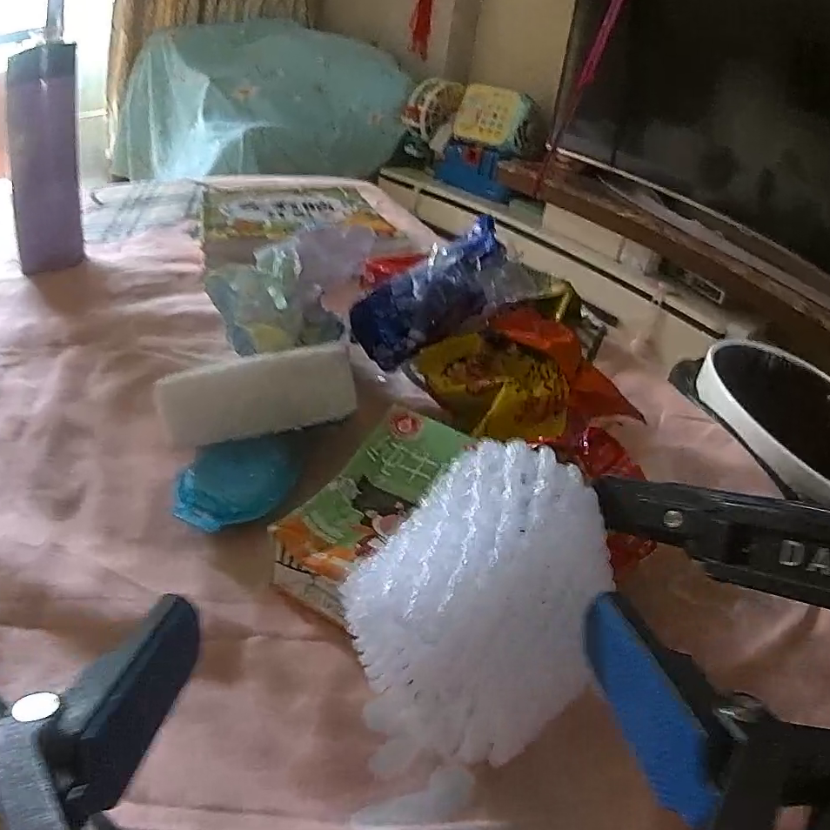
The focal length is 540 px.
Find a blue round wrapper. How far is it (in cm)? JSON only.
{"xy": [237, 480], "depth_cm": 20.2}
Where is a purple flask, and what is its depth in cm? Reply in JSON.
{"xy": [45, 158], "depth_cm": 30.9}
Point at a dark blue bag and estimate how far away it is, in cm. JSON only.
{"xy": [430, 289], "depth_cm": 25.8}
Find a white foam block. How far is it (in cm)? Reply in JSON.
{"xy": [257, 398], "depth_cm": 20.1}
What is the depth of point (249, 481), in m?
0.203
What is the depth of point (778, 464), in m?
0.252
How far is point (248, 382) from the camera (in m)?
0.199
